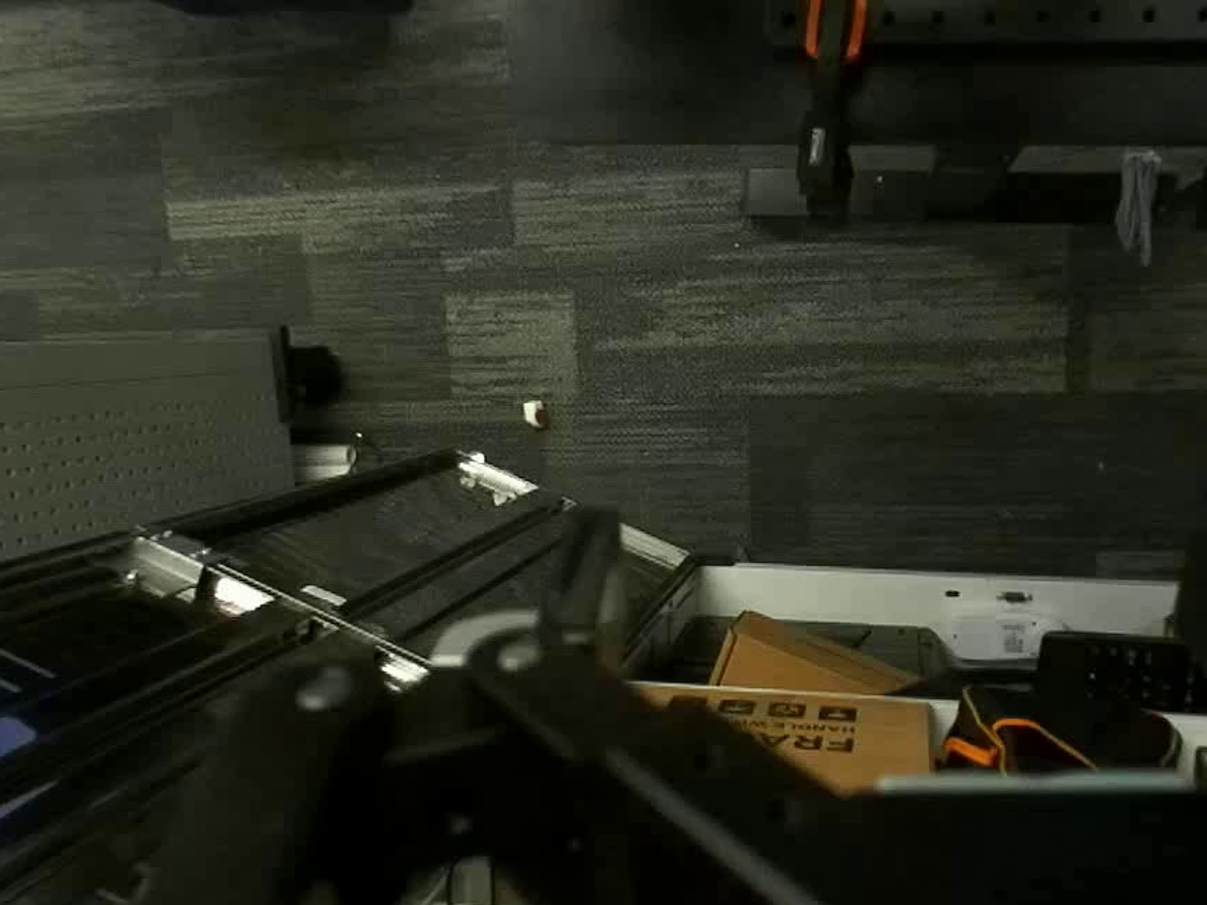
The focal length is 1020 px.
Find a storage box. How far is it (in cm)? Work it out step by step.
Position in the image: (775, 658)
Endpoints: (722, 647), (884, 662)
Size in pixels = √((884 − 722)² + (662 − 647)²) = 163 px
Actual size ≈ 19.0 cm
Distance from the camera = focal length × actual size ÷ size in pixels = 1020 × 19.0 ÷ 163 = 118.9 cm
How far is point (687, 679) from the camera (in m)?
1.223
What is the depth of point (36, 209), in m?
1.686
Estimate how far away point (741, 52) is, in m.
0.529
